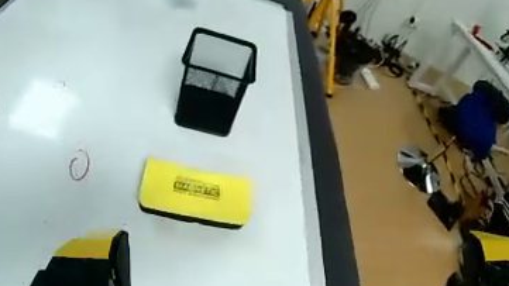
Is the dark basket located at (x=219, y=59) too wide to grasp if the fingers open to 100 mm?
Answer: No.
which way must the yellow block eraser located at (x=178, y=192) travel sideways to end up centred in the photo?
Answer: Right.
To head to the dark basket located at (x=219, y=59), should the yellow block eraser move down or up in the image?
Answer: Up.
